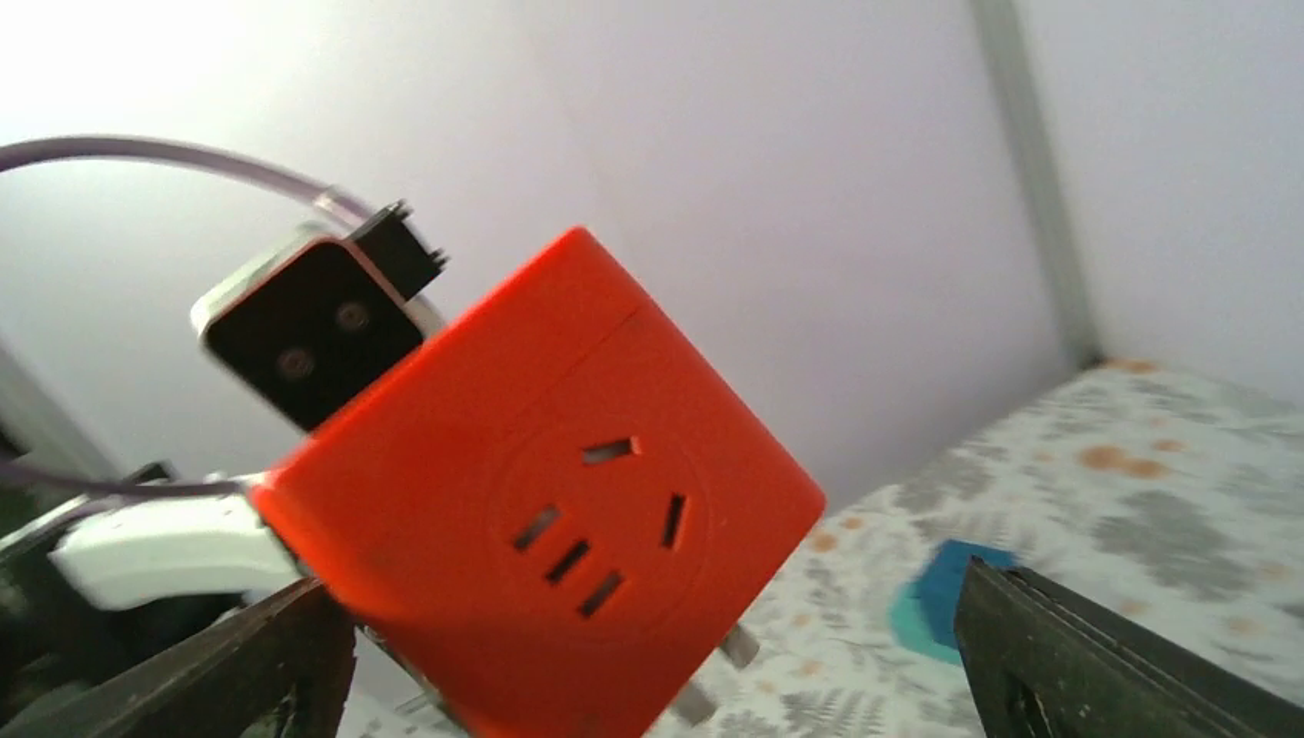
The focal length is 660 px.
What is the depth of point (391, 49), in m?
0.585
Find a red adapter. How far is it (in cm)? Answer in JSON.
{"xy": [545, 506], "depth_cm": 8.8}
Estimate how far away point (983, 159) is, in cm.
71.7
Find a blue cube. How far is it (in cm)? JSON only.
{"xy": [938, 583], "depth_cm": 49.5}
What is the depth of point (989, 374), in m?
0.801
